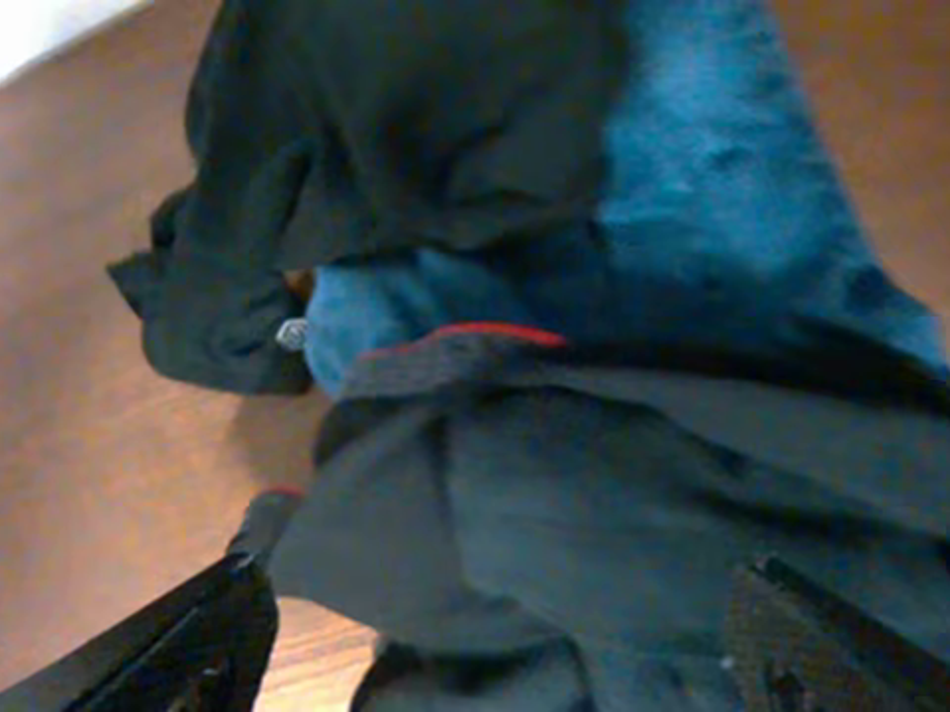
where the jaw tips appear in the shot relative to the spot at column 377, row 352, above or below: below
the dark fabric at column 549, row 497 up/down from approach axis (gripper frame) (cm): 5 down
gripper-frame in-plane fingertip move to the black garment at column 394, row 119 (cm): 4 left, then 5 up
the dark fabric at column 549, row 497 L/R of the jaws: right
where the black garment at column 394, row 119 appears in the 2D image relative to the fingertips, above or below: above
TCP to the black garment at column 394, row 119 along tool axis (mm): 189
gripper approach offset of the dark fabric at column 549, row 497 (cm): 9
